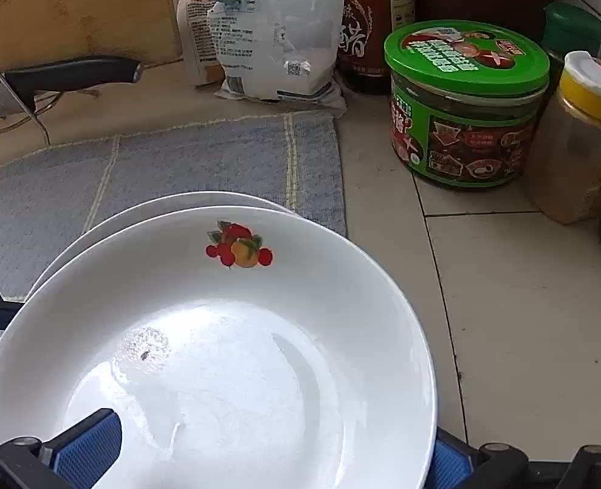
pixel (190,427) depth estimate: 153mm
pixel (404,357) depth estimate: 132mm
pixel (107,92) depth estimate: 424mm
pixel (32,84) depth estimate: 325mm
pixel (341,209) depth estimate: 275mm
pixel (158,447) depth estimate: 149mm
